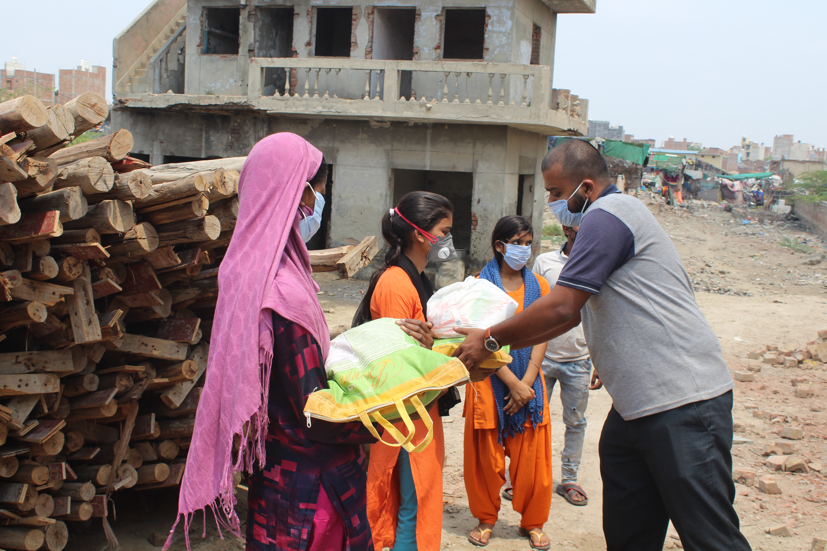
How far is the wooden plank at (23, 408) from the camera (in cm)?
294.1
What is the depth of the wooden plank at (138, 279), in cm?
328.1
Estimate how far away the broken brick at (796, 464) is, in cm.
497.7
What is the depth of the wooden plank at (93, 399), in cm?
325.2
